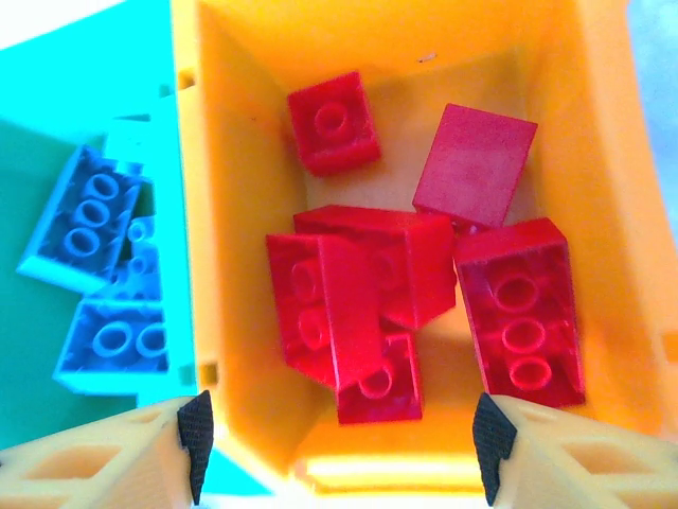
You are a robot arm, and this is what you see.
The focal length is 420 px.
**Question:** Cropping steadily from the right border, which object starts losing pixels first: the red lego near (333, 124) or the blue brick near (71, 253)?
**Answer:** the red lego

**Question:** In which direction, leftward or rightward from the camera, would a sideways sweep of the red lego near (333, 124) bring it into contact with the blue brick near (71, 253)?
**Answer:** leftward

